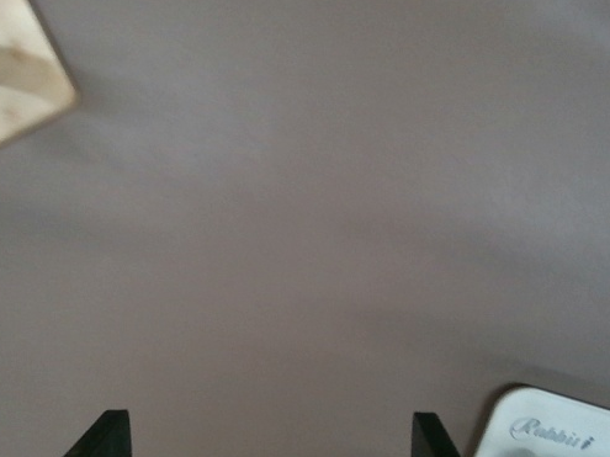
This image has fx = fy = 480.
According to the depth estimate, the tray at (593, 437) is 48.5 centimetres from the camera.
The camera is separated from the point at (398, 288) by 47.5 centimetres.
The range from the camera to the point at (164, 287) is 47.9 centimetres.
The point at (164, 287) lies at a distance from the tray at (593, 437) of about 47.1 centimetres.
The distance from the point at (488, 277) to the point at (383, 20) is 26.4 centimetres.
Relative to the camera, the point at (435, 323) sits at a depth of 47.8 centimetres.
